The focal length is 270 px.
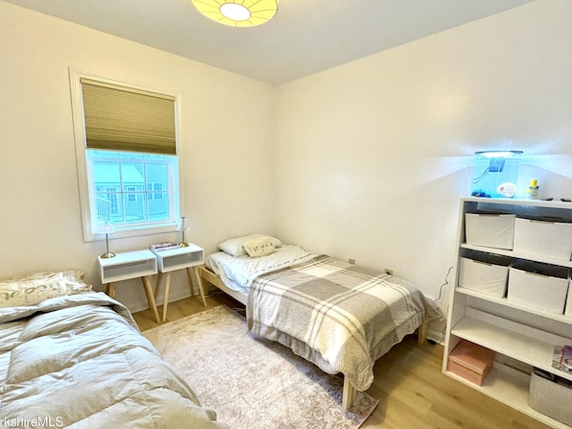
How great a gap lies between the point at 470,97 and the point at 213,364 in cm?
282

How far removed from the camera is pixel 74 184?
236 centimetres

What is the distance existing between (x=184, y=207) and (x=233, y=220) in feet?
2.12

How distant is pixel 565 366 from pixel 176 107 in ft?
11.8

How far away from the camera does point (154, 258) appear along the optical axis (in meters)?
2.56

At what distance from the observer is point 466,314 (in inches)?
85.0

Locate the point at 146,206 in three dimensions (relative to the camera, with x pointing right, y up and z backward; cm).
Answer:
(-145, 8, -283)

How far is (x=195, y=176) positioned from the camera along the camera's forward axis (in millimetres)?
3027

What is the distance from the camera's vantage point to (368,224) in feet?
9.11

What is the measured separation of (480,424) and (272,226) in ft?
9.31

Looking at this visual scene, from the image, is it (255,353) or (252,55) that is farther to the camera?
(252,55)

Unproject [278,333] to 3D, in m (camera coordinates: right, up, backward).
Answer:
(-0.05, -0.92, -2.09)

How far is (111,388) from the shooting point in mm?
1035

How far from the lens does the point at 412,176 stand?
2421 mm

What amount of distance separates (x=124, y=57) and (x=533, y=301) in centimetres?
366

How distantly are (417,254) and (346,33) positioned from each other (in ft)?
6.54

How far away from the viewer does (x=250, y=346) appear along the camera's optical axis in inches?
88.6

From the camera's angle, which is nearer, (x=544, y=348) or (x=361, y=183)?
(x=544, y=348)

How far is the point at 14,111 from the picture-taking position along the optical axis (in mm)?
2069

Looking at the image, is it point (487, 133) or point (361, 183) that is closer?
point (487, 133)

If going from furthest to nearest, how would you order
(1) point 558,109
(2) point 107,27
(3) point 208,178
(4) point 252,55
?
(3) point 208,178, (4) point 252,55, (2) point 107,27, (1) point 558,109

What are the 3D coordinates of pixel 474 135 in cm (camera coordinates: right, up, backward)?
(146, 61, -205)

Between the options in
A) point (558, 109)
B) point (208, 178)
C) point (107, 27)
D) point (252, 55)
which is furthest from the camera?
point (208, 178)
